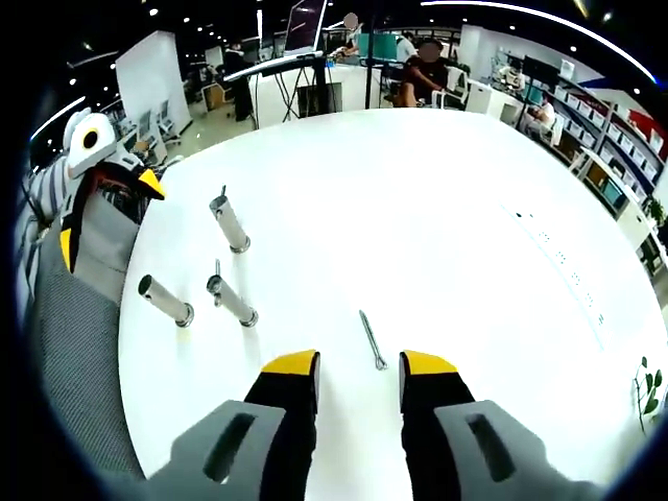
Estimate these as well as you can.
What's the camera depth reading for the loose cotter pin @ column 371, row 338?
6.4 in
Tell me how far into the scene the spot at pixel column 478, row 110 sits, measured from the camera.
89.4 in
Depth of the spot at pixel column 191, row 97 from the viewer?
118.9 in
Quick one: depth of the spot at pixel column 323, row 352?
6.2 in
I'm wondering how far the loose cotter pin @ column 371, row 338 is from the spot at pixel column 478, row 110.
140.1 in
